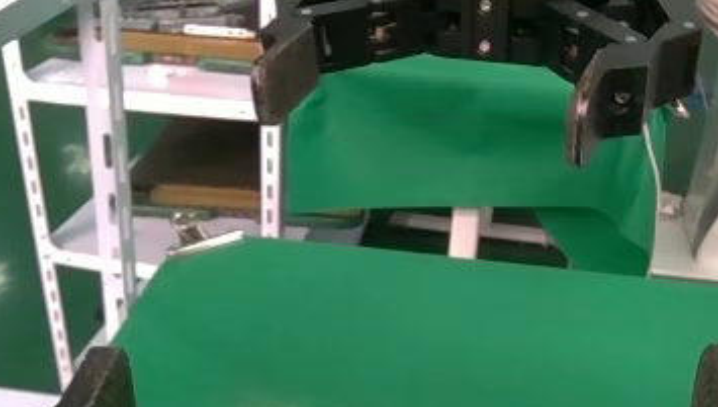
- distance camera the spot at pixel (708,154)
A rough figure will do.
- 2.0 metres
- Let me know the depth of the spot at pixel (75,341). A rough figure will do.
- 2.0 metres
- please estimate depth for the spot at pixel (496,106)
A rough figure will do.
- 1.4 metres
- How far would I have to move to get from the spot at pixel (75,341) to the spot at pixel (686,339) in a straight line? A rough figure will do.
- 1.6 metres
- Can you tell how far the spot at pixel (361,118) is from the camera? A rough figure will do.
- 1.5 metres
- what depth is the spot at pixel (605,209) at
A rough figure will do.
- 1.4 metres
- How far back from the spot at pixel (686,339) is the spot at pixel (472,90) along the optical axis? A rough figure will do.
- 0.7 metres
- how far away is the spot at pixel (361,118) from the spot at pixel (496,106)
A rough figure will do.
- 0.2 metres
